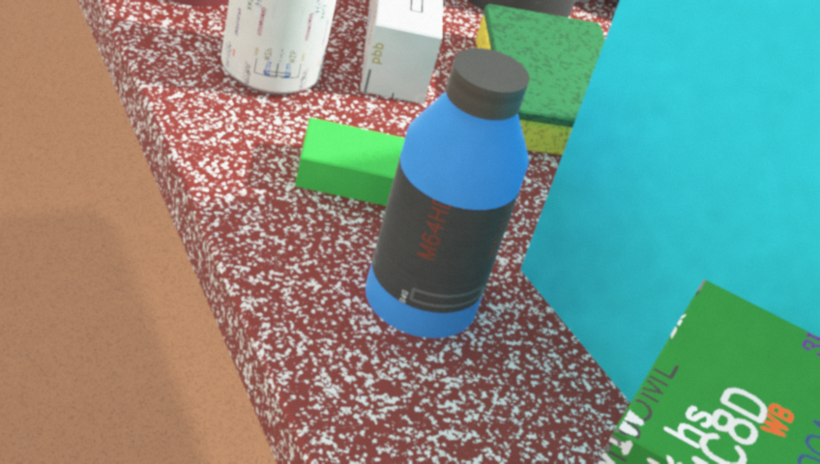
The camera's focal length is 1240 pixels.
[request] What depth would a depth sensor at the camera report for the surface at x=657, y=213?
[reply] 492 mm
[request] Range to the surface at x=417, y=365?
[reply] 515 mm
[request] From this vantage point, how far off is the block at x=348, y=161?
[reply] 583 mm
